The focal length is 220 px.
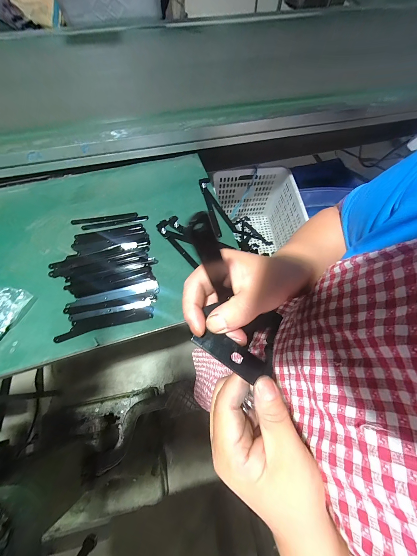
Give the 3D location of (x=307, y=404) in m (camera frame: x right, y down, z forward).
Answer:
(0.097, 0.124, 0.213)

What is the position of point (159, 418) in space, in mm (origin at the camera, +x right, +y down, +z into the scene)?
(-229, 662, 1028)

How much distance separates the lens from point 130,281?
58.1cm

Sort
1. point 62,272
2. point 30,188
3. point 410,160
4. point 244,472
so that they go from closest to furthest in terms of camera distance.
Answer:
point 244,472
point 410,160
point 62,272
point 30,188

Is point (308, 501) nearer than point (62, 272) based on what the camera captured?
Yes

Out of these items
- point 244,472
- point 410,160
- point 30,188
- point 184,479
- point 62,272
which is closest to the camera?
point 244,472

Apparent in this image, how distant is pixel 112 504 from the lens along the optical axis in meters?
0.83

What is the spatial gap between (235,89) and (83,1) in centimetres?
69.6

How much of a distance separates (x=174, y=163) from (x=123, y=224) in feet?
0.94

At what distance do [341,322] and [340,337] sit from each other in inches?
0.54

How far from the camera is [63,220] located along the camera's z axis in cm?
66.2

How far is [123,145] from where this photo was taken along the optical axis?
68.2 centimetres

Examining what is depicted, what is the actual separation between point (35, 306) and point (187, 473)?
3.126 ft

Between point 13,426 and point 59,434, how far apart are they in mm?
265

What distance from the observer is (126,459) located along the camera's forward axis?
0.89 meters

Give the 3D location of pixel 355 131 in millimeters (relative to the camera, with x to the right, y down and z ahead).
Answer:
(558, -556, 831)

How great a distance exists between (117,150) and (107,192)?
0.439 ft

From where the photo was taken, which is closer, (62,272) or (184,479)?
(62,272)

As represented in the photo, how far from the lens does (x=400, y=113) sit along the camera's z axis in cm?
77.9

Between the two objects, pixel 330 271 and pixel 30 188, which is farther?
pixel 30 188

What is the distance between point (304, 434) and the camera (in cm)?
20.3

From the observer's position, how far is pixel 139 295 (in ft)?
1.88

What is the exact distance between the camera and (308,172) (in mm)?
1338
